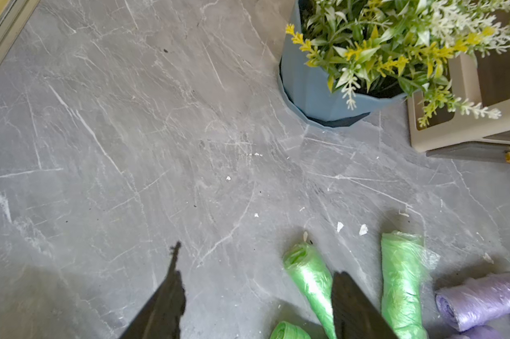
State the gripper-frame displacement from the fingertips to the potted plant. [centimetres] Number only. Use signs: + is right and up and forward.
+9.3, +7.0, +14.5
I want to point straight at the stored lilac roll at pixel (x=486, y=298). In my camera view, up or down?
down
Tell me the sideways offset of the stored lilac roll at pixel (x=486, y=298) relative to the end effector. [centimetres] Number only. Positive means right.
+24.9
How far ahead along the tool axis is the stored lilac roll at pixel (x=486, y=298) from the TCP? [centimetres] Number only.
12.3
